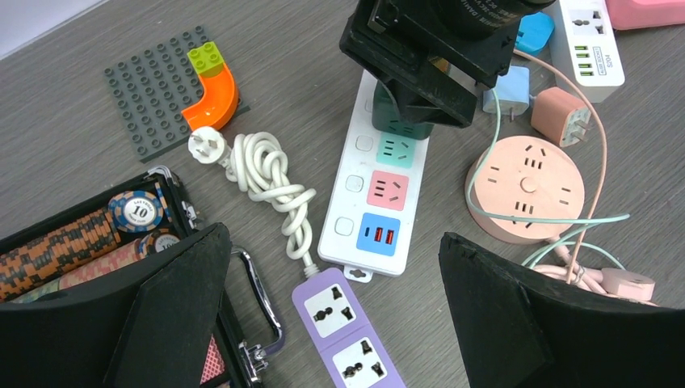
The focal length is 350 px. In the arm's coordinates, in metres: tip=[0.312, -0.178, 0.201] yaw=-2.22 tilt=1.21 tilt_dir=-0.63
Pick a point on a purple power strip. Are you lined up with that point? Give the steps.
Purple power strip: pixel (348, 343)
Spot straight below the gripper: (346, 277)
Error right in the picture ≈ 0.001 m
Error up in the picture ≈ -0.054 m
Picture right, in the arm's axes = (cos(yaw), sin(yaw)) = (cos(-2.22), sin(-2.22)) = (-0.605, -0.797)
Picture up, in the arm's axes = (-sin(yaw), cos(yaw)) = (0.797, -0.605)
Move = error right × picture right + error up × picture up = 0.001 × (-0.605, -0.797) + (-0.054) × (0.797, -0.605) = (-0.044, 0.032) m
Target = tip + move = (0.312, -0.178) + (-0.044, 0.032) = (0.268, -0.146) m
Distance to move = √((-0.044)² + 0.032²) = 0.054 m
Lined up (within 0.02 m)? 0.054 ≥ 0.02, so no
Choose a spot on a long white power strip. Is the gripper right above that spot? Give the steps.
Long white power strip: pixel (364, 240)
Spot straight below the gripper: (346, 277)
Error right in the picture ≈ 0.016 m
Error up in the picture ≈ 0.031 m
Picture right, in the arm's axes = (cos(yaw), sin(yaw)) = (cos(-2.22), sin(-2.22)) = (-0.605, -0.797)
Picture up, in the arm's axes = (-sin(yaw), cos(yaw)) = (0.797, -0.605)
Move = error right × picture right + error up × picture up = 0.016 × (-0.605, -0.797) + 0.031 × (0.797, -0.605) = (0.015, -0.032) m
Target = tip + move = (0.312, -0.178) + (0.015, -0.032) = (0.327, -0.210) m
Distance to move = √(0.015² + (-0.032)²) = 0.035 m
Lined up (within 0.02 m)? 0.035 ≥ 0.02, so no
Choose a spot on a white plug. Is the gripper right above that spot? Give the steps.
White plug: pixel (208, 145)
Spot straight below the gripper: (346, 277)
Error right in the picture ≈ -0.127 m
Error up in the picture ≈ 0.117 m
Picture right, in the arm's axes = (cos(yaw), sin(yaw)) = (cos(-2.22), sin(-2.22)) = (-0.605, -0.797)
Picture up, in the arm's axes = (-sin(yaw), cos(yaw)) = (0.797, -0.605)
Move = error right × picture right + error up × picture up = -0.127 × (-0.605, -0.797) + 0.117 × (0.797, -0.605) = (0.170, 0.030) m
Target = tip + move = (0.312, -0.178) + (0.170, 0.030) = (0.482, -0.148) m
Distance to move = √(0.170² + 0.030²) = 0.173 m
Lined up (within 0.02 m)? 0.173 ≥ 0.02, so no
